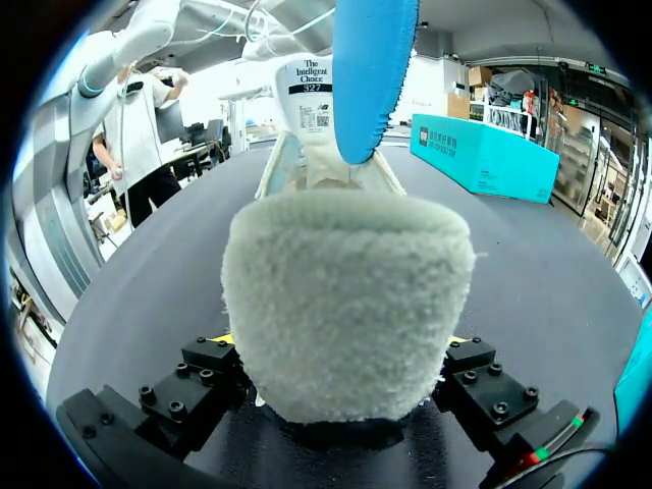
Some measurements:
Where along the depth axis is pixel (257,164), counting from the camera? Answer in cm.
54.0 centimetres
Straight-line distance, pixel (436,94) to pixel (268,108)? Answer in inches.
129.8 inches
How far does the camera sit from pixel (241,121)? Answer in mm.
1618 millimetres
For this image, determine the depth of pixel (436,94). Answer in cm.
303.6 centimetres
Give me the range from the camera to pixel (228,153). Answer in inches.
79.2 inches
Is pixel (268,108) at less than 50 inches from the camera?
No
